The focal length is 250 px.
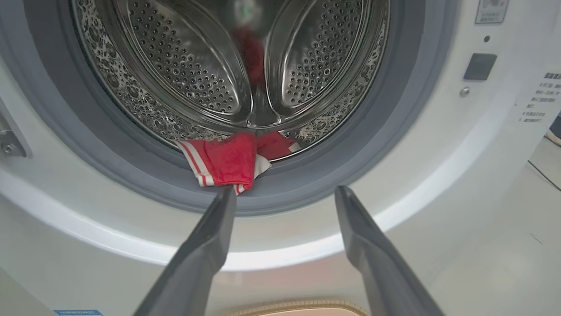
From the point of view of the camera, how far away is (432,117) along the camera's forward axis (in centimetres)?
20.6

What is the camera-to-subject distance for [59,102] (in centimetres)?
17.8

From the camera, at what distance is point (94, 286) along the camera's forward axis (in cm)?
28.4

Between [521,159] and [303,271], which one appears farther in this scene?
[303,271]

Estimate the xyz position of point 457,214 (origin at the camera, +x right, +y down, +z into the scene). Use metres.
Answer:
(0.199, 0.064, 0.275)

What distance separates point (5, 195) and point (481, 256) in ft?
2.877

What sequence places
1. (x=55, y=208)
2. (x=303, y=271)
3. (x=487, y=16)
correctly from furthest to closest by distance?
(x=303, y=271) > (x=55, y=208) > (x=487, y=16)

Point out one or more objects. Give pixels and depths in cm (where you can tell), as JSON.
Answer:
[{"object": "red garment", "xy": [227, 161], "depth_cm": 23.0}, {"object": "perforated steel drum", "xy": [177, 61]}, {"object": "grey gasket", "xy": [291, 193], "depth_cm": 24.9}]

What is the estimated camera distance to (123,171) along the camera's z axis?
8.21 inches

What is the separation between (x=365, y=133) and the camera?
0.694ft

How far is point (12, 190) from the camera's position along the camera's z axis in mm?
193

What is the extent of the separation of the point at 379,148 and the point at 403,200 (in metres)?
0.066

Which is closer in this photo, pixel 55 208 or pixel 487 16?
pixel 487 16

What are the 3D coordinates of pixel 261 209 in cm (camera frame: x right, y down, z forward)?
(-1.9, 5.3, 25.7)

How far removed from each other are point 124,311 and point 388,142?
39.4cm

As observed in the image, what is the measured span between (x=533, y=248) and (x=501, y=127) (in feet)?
2.514

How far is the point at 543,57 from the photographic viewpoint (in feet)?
0.549

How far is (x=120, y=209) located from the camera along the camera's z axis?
232 millimetres
